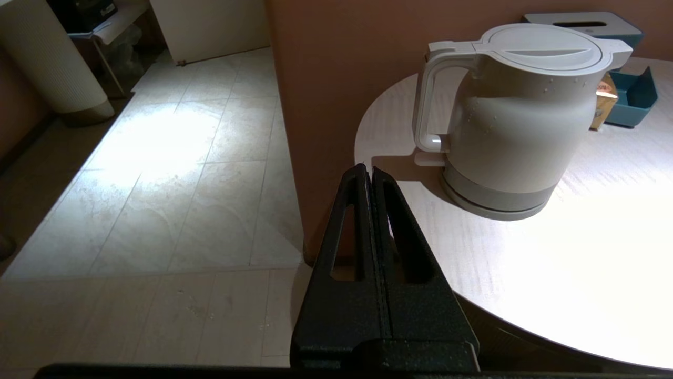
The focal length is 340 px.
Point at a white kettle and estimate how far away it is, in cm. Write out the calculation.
Location: (518, 112)
Edges: (425, 58), (578, 144)
Span in the image = √((578 - 425)² + (144 - 58)²) = 176 px
Real span ≈ 18.2 cm
Distance from the camera = focal length · real span / span in the image = 340 · 18.2 / 176 = 35.2 cm
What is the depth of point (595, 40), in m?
0.335
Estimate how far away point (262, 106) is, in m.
1.833
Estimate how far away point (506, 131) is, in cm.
34.2
